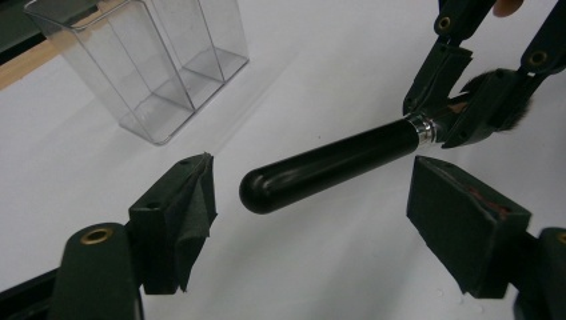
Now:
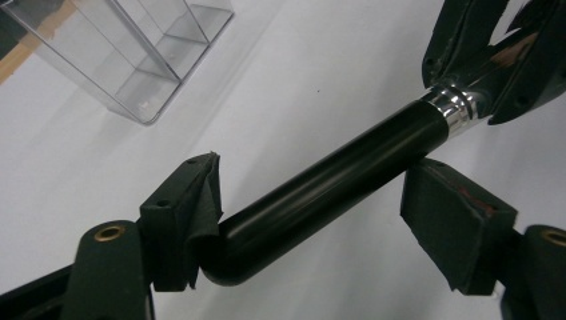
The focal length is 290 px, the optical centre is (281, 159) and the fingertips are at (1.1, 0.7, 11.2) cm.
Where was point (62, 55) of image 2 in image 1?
[94, 58]
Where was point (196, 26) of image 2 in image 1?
[216, 63]
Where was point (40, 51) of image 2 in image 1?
[70, 53]
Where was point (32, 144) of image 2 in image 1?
[35, 147]
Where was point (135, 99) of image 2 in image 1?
[150, 119]
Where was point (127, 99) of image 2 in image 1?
[143, 117]
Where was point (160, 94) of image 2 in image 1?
[174, 119]
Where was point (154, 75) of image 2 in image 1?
[169, 101]
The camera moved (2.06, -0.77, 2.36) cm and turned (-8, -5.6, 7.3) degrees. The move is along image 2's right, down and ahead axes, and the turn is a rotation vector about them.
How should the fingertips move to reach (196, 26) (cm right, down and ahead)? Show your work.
Match in image 1: (216, 63)
Lens distortion: small
Corrected for the turn = (216, 63) rotated by (8, 5.6, -7.3) degrees = (228, 26)
Disparity in x = 228 − 196 = 32 px
Pixels from centre = 228 − 281 = -53 px
Depth = (focal length × move right − pixels from centre × move ahead) / disparity = (290 × 2.06 − (-53) × 2.36) / 32 = (597.4 − (-125.08)) / 32 = 722.48 / 32 = 22.6 cm
Right of the camera ≈ -6.7 cm
Down from the camera ≈ -10.5 cm
Offset = (right, down, depth) − fingertips = (-6.7, -10.5, 22.6) − (1.1, 0.7, 11.2) = (-7.8, -11.2, 11.4) cm
If I closed now, would that point be between the fingertips? no
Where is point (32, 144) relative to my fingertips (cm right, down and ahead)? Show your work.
Match in image 1: (35, 147)
Lens distortion: small
Corrected for the turn = (35, 147) rotated by (8, 5.6, -7.3) degrees = (76, 136)
Disparity in x = 76 − 32 = 44 px
Pixels from centre = 76 − 281 = -205 px
Depth = (focal length × move right − pixels from centre × move ahead) / disparity = (290 × 2.06 − (-205) × 2.36) / 44 = (597.4 − (-483.8)) / 44 = 1081.2 / 44 = 24.6 cm
Right of the camera ≈ -21.4 cm
Down from the camera ≈ -1.3 cm
Offset = (right, down, depth) − fingertips = (-21.4, -1.3, 24.6) − (1.1, 0.7, 11.2) = (-22.5, -2.0, 13.4) cm
If I closed now, would that point be between the fingertips? no
